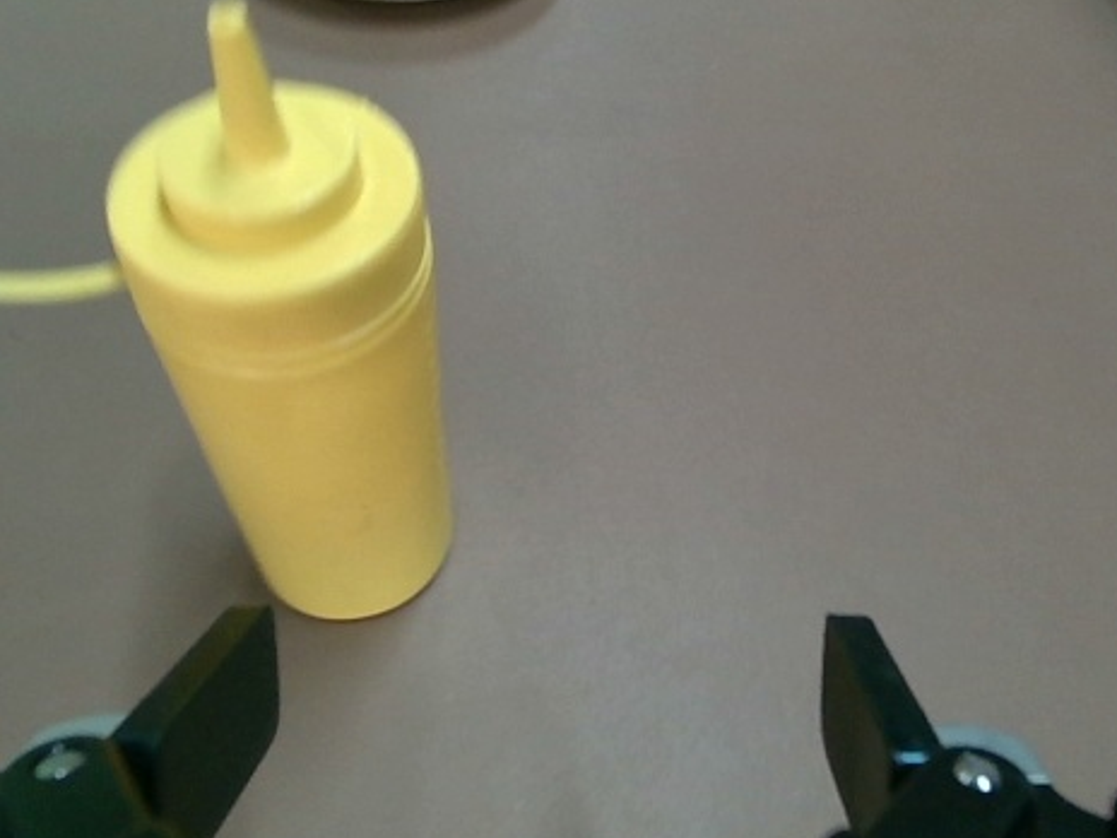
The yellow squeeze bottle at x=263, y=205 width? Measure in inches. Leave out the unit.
2.3
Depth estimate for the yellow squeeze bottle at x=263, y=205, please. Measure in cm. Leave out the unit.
16.8
